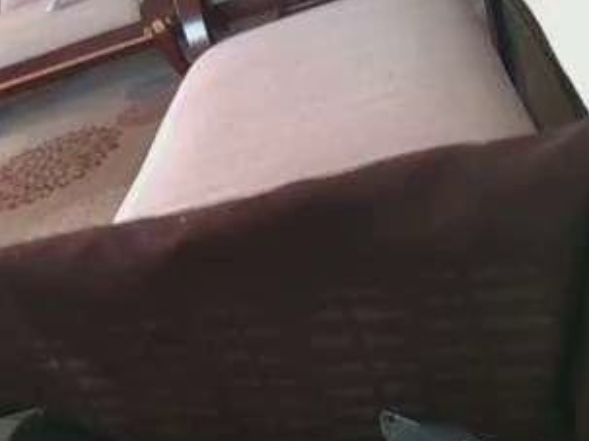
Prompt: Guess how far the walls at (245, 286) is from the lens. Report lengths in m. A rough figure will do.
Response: Estimated at 0.30 metres.

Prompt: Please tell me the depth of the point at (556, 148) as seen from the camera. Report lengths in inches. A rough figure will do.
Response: Roughly 10 inches.

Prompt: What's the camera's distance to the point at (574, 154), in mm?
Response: I'd estimate 264 millimetres.

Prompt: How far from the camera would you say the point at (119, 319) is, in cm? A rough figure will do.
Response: Around 32 centimetres.

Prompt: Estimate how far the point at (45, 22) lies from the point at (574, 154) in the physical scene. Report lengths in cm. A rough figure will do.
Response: 277 centimetres or so.

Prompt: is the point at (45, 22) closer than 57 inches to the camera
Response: No

